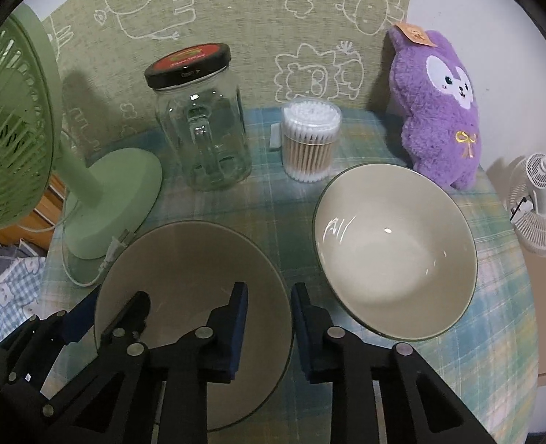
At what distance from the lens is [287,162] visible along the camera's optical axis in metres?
0.235

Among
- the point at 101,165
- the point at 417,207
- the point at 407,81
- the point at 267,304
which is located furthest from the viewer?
the point at 101,165

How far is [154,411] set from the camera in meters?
0.047

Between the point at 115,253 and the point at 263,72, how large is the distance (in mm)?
279

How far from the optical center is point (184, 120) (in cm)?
15.1

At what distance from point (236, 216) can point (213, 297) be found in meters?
0.089

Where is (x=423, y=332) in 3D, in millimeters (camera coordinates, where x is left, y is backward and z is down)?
(-86, -96, 61)

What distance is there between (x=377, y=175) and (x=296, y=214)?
9.0 centimetres

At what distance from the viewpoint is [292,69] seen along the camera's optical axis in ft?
0.815

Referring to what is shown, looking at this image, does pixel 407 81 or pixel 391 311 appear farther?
pixel 407 81

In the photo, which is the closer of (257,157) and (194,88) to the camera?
(194,88)

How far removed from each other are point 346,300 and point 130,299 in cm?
13.6

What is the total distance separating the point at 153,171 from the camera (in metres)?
0.247

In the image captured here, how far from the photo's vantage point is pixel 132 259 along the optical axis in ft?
0.428

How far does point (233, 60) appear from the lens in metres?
0.230

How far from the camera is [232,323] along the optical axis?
83mm

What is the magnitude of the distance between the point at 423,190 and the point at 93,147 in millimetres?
472

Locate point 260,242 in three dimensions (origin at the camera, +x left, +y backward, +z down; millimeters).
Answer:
(11, -206, 18)

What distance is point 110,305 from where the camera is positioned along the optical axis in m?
0.114

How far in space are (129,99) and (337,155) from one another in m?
0.302

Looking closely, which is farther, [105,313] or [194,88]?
[194,88]

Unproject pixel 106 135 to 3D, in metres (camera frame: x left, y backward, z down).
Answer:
(0.276, -0.282, -0.148)

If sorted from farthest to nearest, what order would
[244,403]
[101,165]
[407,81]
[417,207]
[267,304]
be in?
[101,165]
[407,81]
[417,207]
[267,304]
[244,403]
